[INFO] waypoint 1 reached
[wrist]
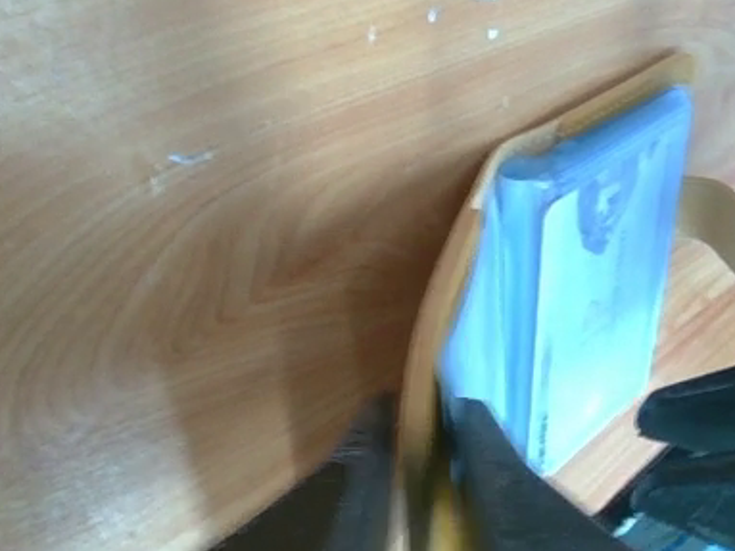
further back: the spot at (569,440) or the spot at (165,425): spot at (569,440)
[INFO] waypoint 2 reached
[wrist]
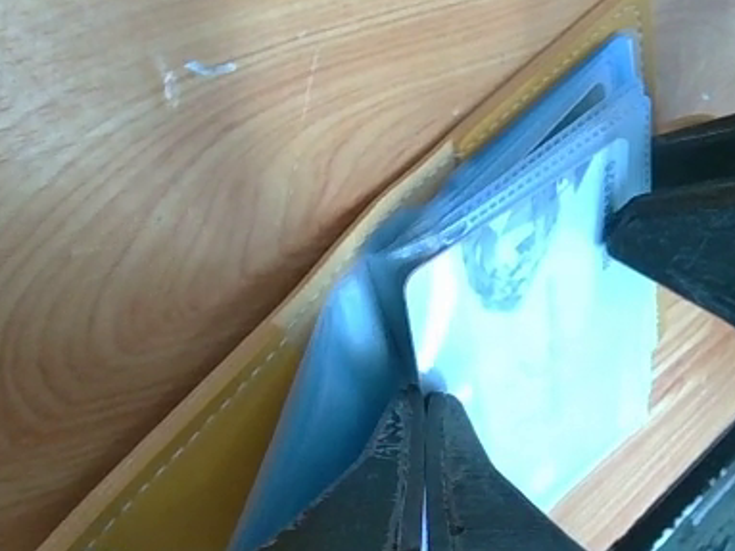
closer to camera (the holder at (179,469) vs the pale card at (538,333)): holder
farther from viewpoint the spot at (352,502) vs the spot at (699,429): spot at (699,429)
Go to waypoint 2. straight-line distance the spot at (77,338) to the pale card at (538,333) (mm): 88
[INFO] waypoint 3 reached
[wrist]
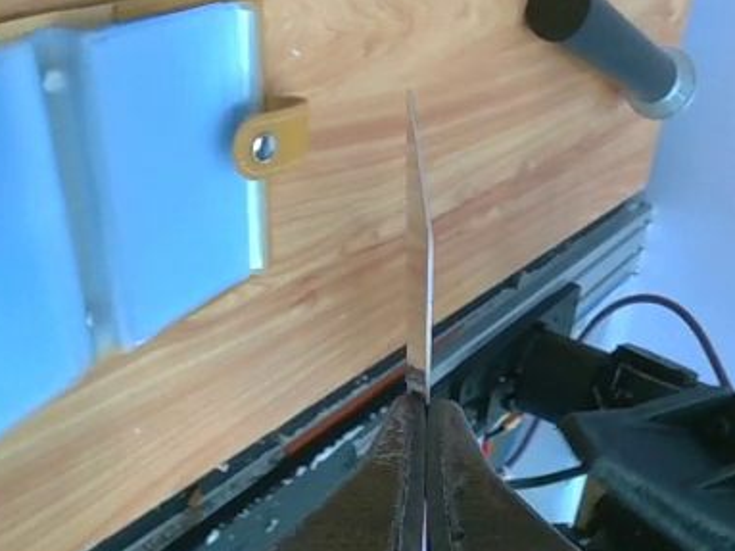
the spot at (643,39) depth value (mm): 500
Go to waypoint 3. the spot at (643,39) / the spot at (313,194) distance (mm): 277
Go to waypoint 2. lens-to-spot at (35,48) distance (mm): 89
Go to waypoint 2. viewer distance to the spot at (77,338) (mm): 105
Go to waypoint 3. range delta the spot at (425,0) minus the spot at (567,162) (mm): -209
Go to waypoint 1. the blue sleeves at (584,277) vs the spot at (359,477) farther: blue sleeves at (584,277)
